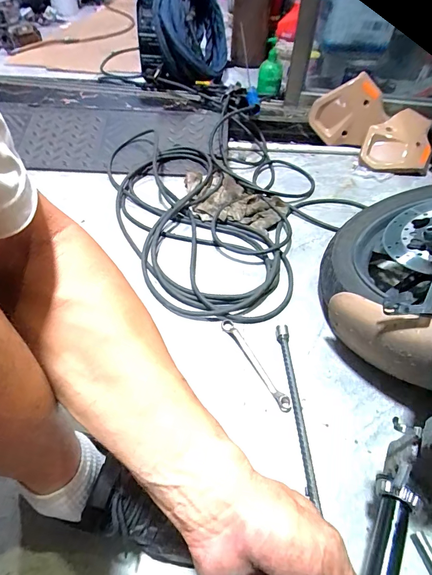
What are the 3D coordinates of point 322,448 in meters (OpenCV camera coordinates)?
(0.153, 0.232, 0.482)

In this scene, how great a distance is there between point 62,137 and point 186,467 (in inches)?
41.31

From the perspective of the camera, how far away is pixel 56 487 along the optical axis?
12.08 inches

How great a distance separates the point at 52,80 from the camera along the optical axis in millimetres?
1256

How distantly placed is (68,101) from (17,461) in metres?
1.153

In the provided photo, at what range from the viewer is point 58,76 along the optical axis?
127.0 centimetres

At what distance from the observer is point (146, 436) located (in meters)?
0.234

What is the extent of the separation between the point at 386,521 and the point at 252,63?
1.481m

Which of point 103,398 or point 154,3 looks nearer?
point 103,398

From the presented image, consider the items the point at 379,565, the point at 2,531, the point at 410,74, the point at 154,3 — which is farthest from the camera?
the point at 410,74

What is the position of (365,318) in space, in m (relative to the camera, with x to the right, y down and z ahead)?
(0.214, 0.044, 0.479)

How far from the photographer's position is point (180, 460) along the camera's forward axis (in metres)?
0.229

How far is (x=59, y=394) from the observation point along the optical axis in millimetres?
249

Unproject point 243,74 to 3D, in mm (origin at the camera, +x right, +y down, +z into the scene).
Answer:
(110, -864, 1360)

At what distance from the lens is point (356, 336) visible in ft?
1.657

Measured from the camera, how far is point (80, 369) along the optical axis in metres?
0.241

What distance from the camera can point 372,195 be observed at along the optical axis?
37.43 inches

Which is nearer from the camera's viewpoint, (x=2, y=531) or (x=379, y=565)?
(x=379, y=565)

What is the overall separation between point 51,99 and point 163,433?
1.242 meters

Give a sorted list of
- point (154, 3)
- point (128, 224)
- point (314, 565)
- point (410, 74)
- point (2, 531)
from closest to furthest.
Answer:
point (314, 565) < point (2, 531) < point (128, 224) < point (154, 3) < point (410, 74)

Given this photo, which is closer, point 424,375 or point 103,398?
point 103,398

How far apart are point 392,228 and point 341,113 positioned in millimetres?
608

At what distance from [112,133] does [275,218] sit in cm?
57.4
